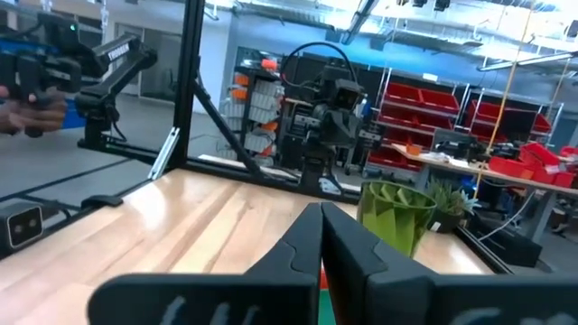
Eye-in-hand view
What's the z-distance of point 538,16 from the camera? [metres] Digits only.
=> 4.14
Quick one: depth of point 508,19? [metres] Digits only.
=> 4.23
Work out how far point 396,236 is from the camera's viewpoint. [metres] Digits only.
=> 0.33
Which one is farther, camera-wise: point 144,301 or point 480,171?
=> point 480,171
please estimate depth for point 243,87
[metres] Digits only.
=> 2.66
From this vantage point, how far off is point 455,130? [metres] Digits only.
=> 3.66
